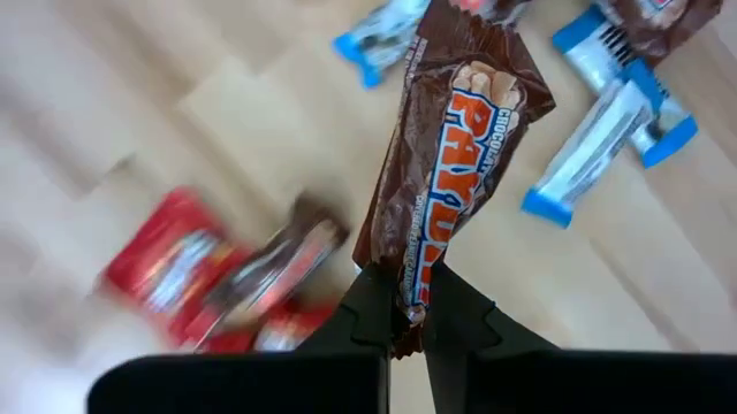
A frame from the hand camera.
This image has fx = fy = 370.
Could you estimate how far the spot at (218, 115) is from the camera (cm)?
21.8 centimetres
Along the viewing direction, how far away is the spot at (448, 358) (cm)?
6.9 centimetres
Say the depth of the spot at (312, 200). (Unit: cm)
21.1 centimetres
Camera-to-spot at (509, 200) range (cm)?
22.2 centimetres
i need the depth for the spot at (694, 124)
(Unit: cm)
20.9 centimetres
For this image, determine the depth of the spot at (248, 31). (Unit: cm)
21.0 centimetres
